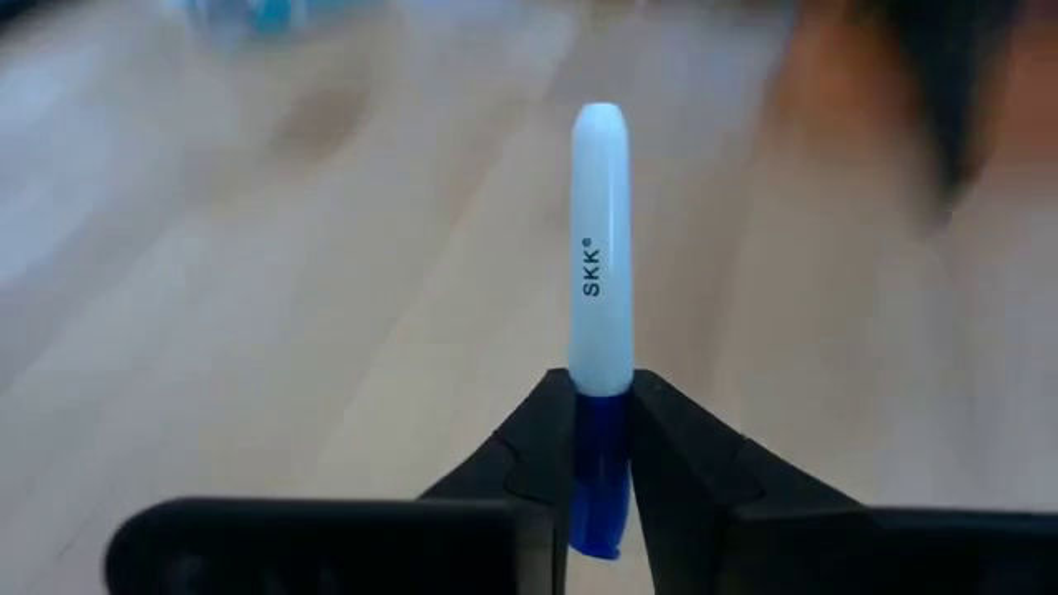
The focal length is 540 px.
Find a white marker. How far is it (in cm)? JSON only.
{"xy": [600, 217], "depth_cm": 9.6}
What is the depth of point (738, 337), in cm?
23.1
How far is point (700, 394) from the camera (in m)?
0.216
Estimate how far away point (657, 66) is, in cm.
34.0
